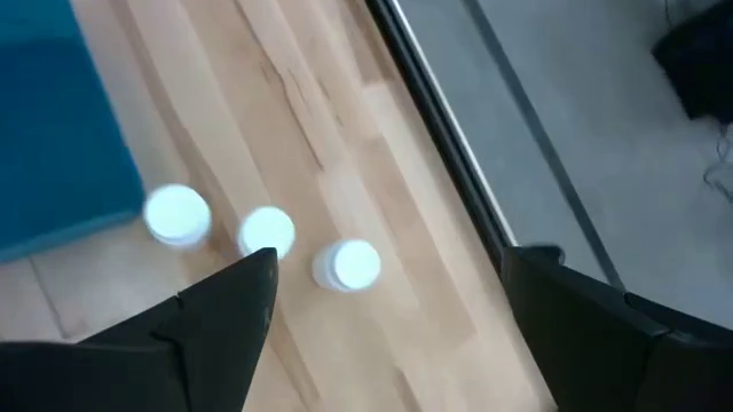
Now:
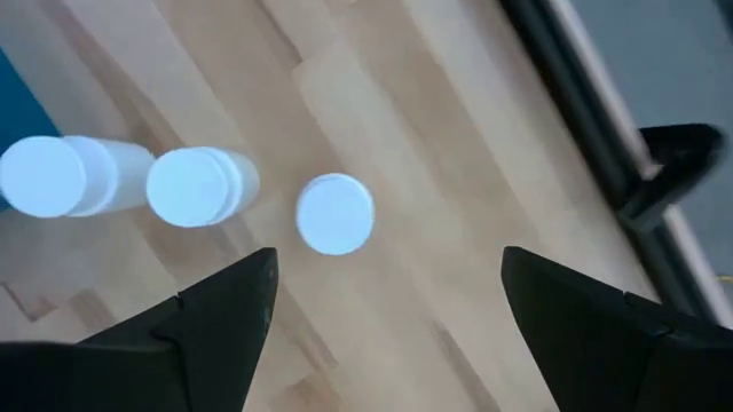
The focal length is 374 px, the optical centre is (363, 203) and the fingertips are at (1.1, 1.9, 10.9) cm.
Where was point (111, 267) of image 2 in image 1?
[152, 298]
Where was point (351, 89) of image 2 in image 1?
[352, 193]
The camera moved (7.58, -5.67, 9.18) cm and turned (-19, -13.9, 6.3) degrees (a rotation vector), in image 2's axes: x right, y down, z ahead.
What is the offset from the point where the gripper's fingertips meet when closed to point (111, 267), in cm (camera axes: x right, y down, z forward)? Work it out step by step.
Match in image 1: (152, 298)
Lens distortion: small
Without the rotation = (152, 298) rotated by (19, 13.9, -6.3) degrees = (268, 184)
Shift in x = 268 − 111 = 157 px
Pixels from centre = 268 − 363 = -95 px
Depth = (focal length × move right − pixels from centre × move ahead) / shift = (374 × 7.58 − (-95) × 9.18) / 157 = (2834.92 − (-872.1)) / 157 = 3707.02 / 157 = 23.6 cm
Right of the camera ≈ -16.1 cm
Down from the camera ≈ 4.1 cm
From the fingertips = (right, down, depth) − fingertips = (-16.1, 4.1, 23.6) − (1.1, 1.9, 10.9) = (-17.2, 2.2, 12.7) cm
If I closed now, would that point be between the fingertips? no
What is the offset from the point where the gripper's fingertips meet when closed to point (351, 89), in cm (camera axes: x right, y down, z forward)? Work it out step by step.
Match in image 1: (352, 193)
Lens distortion: small
Without the rotation = (352, 193) rotated by (19, 13.9, -6.3) degrees = (439, 57)
Shift in x = 439 − 351 = 88 px
Pixels from centre = 439 − 363 = 76 px
Depth = (focal length × move right − pixels from centre × move ahead) / shift = (374 × 7.58 − 76 × 9.18) / 88 = (2834.92 − 697.68) / 88 = 2137.24 / 88 = 24.3 cm
Right of the camera = (x − centre x) × depth / focal length = (351 − 363) × 24.3 / 374 = -0.8 cm
Down from the camera = (y − centre y) × depth / focal length = (89 − 203) × 24.3 / 374 = -7.4 cm
From the fingertips = (right, down, depth) − fingertips = (-0.8, -7.4, 24.3) − (1.1, 1.9, 10.9) = (-1.9, -9.3, 13.4) cm
If I closed now, would that point be between the fingertips? no
